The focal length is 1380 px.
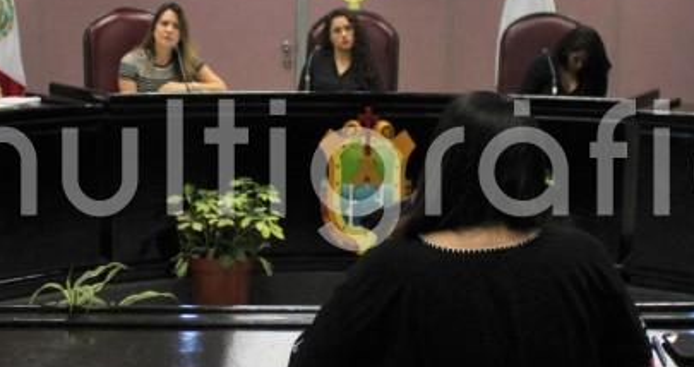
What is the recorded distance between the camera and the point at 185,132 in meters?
5.24

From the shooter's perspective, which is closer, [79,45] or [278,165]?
[278,165]

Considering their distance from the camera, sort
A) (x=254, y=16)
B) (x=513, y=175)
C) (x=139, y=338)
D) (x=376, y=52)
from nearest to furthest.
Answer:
(x=513, y=175), (x=139, y=338), (x=376, y=52), (x=254, y=16)

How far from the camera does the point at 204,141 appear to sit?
525cm

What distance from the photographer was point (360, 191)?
525cm

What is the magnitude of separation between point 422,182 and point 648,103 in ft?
11.6

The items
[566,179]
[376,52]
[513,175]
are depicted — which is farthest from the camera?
[376,52]

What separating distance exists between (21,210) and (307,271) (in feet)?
3.66

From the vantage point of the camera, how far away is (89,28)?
6.14 metres

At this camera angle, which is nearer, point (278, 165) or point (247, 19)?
point (278, 165)

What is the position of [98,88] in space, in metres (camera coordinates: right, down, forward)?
(-1.10, -0.42, 6.14)

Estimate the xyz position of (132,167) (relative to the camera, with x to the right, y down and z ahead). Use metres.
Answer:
(-0.80, -0.06, 5.20)

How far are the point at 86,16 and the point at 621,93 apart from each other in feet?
11.0

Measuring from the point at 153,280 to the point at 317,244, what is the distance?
0.64m

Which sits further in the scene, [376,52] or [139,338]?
[376,52]

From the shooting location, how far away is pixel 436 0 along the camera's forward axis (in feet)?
27.7

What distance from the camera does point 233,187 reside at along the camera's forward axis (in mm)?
5151

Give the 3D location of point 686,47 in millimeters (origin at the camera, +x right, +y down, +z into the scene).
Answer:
(2121, -852, 8538)

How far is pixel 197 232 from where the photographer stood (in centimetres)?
509

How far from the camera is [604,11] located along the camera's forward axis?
27.8 feet

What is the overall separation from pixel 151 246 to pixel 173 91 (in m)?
0.63

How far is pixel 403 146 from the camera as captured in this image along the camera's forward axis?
5.24m

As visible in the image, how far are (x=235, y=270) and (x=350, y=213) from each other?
503 mm
